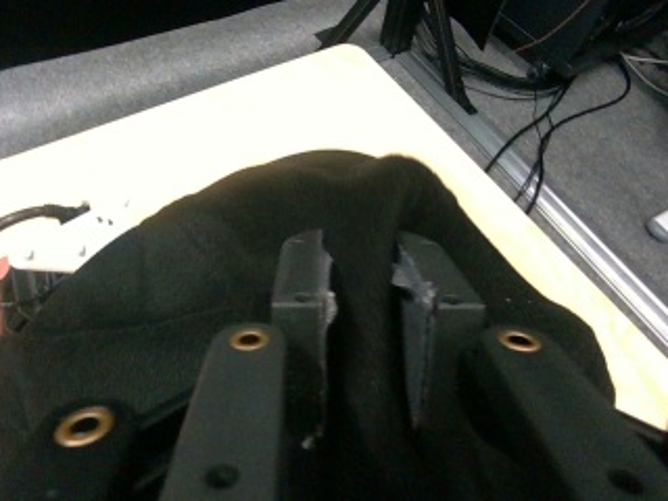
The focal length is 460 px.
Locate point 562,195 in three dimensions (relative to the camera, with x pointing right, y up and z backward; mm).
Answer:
(629, 153, -1279)

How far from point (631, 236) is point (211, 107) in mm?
1188

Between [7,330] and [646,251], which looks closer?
[7,330]

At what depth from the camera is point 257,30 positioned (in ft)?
4.748

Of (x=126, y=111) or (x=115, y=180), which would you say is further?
(x=126, y=111)

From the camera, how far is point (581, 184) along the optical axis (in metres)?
1.307

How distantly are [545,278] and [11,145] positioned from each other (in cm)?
129.8

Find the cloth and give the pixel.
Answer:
(184, 303)

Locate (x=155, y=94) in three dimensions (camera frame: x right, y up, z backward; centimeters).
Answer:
(-50.8, 44.3, -126.4)

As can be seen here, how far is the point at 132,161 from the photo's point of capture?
17.18 inches

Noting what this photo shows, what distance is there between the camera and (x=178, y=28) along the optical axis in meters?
1.372

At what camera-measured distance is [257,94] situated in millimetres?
500

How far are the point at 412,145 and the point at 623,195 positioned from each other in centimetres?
108.9

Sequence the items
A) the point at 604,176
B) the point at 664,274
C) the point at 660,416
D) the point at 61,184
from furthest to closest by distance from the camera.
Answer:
the point at 604,176 → the point at 664,274 → the point at 61,184 → the point at 660,416

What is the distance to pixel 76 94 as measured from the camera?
1.239 m

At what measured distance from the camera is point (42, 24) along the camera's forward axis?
1170 millimetres

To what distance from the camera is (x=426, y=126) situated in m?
0.504

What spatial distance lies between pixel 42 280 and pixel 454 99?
1.385m
